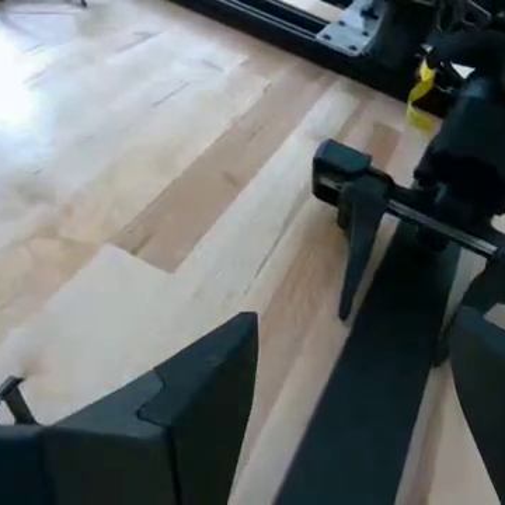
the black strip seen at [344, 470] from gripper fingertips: 5.9 in.
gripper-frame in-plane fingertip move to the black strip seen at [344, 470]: 0.3 in to the right, 4.9 in down.
